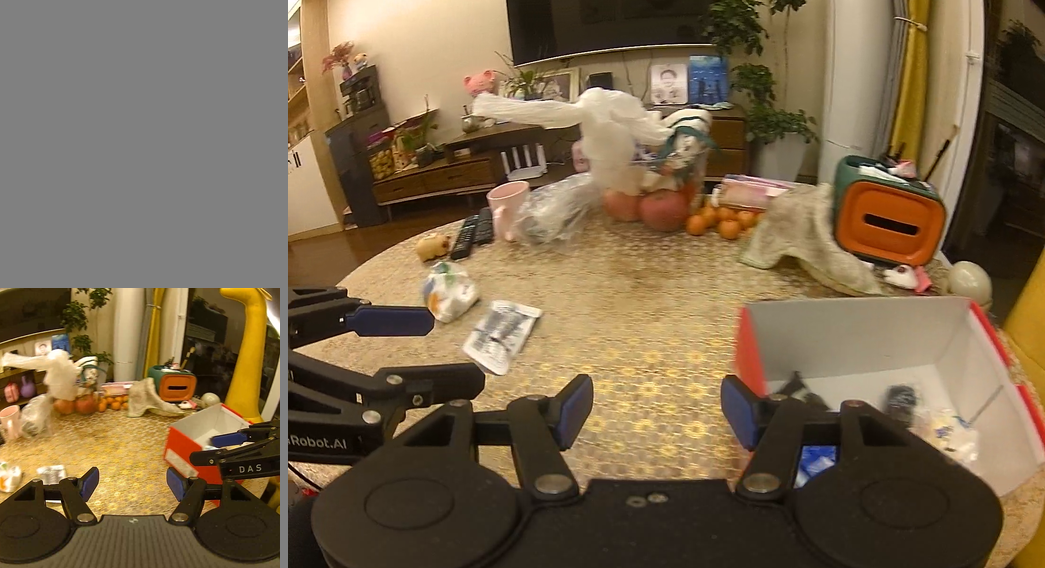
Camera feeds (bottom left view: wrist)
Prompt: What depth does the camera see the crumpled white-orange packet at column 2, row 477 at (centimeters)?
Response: roughly 26 cm

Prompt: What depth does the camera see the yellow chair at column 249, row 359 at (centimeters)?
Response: roughly 55 cm

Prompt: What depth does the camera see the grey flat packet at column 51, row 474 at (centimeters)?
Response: roughly 31 cm

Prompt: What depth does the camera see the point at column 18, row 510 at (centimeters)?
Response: roughly 5 cm

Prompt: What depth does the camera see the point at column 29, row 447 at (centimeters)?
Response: roughly 41 cm

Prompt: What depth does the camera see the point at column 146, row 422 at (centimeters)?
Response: roughly 56 cm

